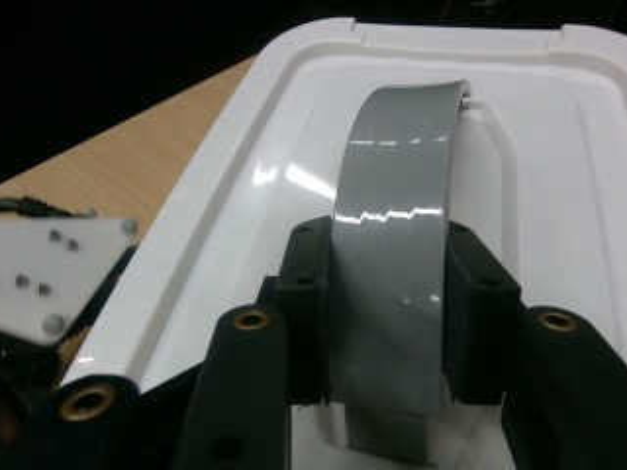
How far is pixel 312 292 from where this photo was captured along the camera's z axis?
0.07 meters

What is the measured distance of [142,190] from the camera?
432mm

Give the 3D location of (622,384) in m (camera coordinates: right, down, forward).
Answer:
(0.041, 0.020, 0.054)

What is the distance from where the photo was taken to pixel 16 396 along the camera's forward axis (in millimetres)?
181

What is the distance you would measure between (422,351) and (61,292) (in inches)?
5.13

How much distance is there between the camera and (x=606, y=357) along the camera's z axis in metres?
0.06

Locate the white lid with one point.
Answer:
[598, 196]

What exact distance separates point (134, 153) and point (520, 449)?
48.8cm

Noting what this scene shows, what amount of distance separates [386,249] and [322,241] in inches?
0.55

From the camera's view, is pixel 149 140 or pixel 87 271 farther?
pixel 149 140

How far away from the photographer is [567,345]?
6.3cm

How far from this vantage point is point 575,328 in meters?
0.07

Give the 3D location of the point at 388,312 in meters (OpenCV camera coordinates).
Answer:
(0.016, 0.016, 0.089)

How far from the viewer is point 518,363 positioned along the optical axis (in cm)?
7.1

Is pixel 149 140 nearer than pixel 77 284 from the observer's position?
No

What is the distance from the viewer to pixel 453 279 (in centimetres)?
8.3

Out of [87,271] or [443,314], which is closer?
[443,314]
